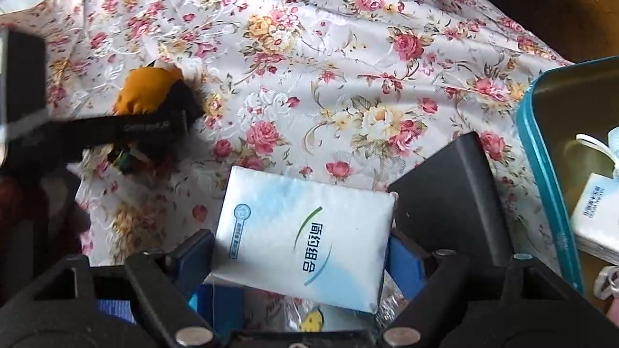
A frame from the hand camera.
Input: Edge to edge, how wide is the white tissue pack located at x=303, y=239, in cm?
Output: I'd say 4.3 cm.
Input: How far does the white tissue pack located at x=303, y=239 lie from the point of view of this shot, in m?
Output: Around 0.124 m.
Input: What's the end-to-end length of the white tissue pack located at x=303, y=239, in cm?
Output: 6.3 cm end to end.
